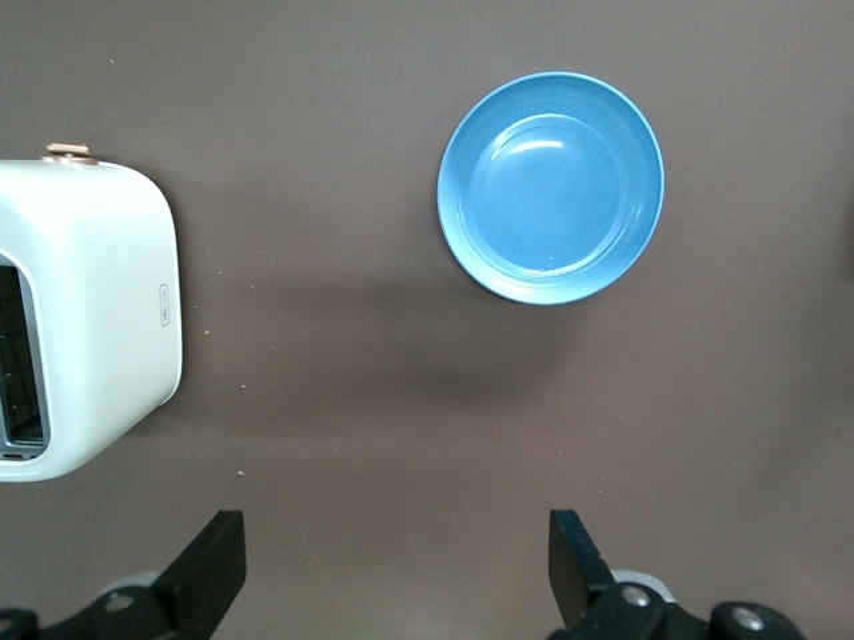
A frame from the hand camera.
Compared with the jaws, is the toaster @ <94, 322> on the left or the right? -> left
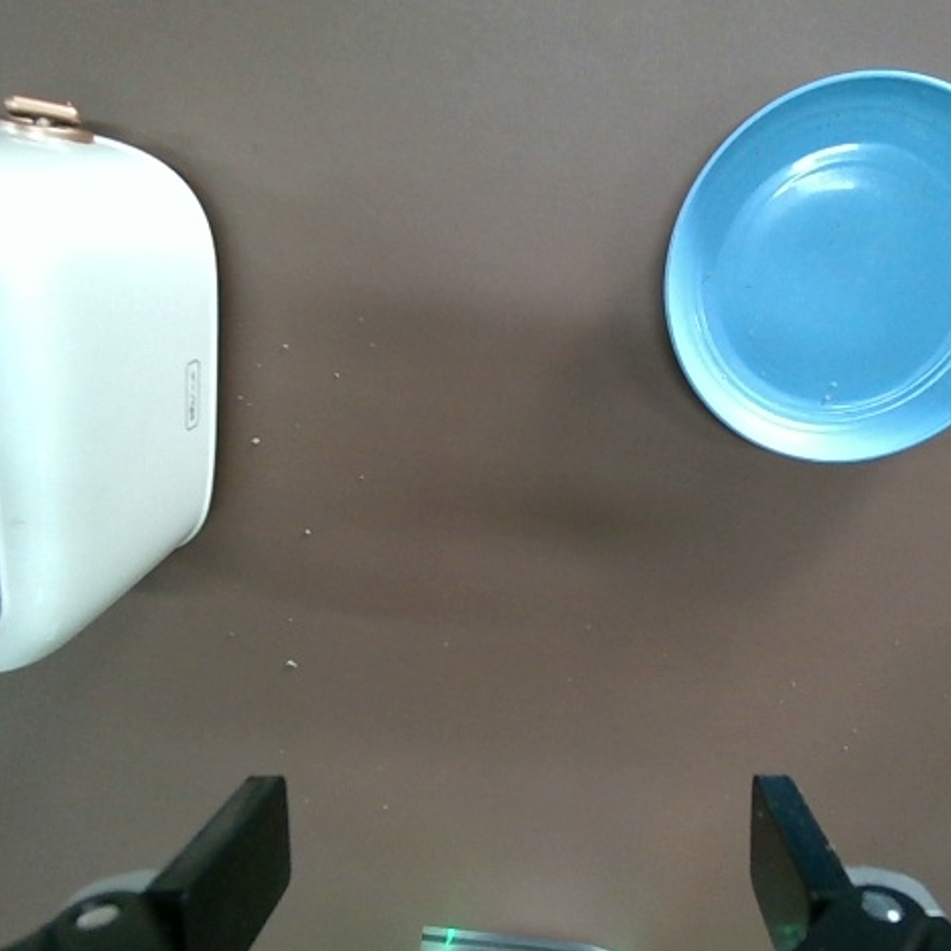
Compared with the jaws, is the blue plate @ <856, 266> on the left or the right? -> right
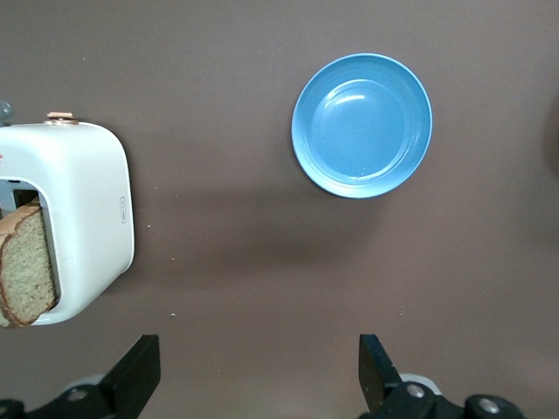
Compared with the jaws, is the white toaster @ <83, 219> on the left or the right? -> left
